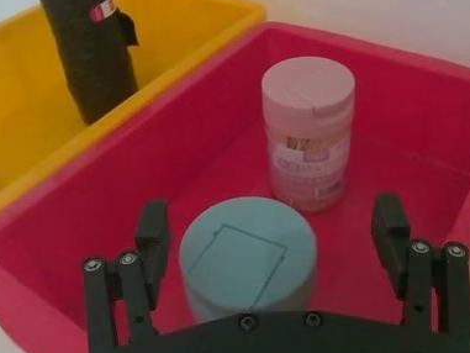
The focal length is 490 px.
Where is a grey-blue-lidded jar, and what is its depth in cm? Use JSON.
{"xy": [249, 249], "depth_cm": 17.0}
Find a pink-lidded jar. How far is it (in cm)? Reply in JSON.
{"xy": [307, 90], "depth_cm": 24.8}
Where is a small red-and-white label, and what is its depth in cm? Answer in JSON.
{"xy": [99, 12], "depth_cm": 31.1}
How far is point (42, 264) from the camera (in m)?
0.225
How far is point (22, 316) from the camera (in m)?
0.172
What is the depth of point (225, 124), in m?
0.323
